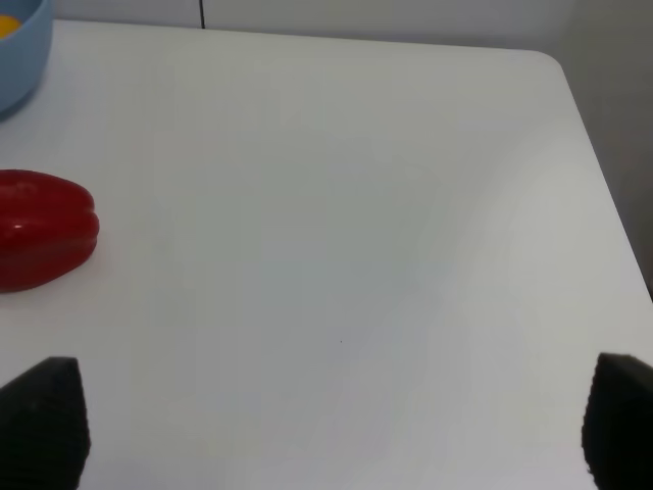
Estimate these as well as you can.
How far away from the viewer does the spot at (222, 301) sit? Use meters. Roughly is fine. 0.45m
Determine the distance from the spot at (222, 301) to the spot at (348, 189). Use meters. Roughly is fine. 0.16m
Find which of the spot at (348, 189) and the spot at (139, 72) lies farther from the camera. the spot at (139, 72)
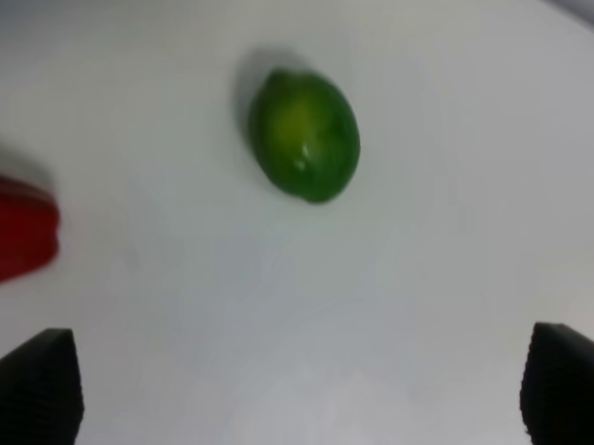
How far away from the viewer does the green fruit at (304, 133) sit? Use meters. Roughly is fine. 0.32m
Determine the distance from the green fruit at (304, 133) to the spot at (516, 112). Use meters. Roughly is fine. 0.19m
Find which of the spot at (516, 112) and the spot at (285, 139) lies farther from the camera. the spot at (516, 112)
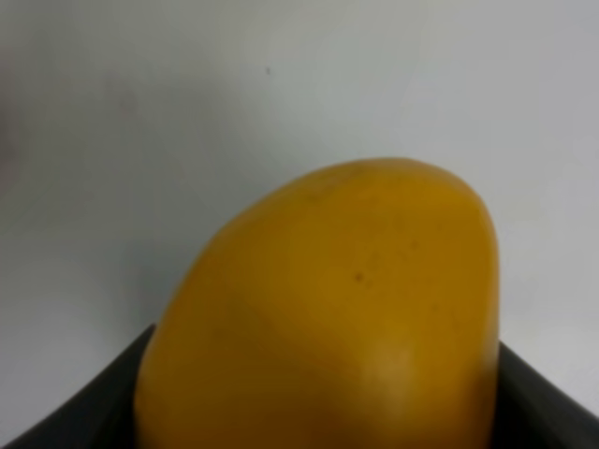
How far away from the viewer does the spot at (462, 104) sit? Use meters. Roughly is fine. 0.21m
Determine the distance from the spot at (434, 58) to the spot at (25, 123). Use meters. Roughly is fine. 0.16m
